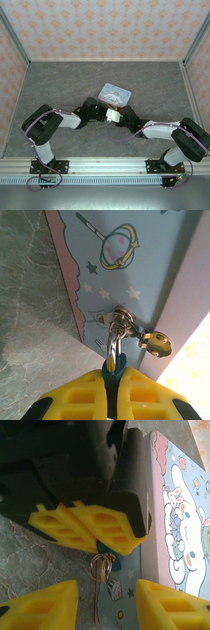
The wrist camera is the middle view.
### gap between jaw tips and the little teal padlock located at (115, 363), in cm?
1.9 cm.

